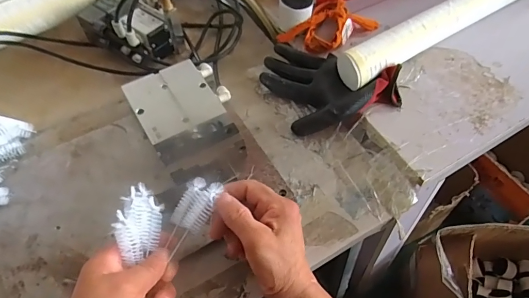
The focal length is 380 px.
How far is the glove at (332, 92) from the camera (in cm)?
51.6
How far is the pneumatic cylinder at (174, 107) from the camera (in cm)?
49.0
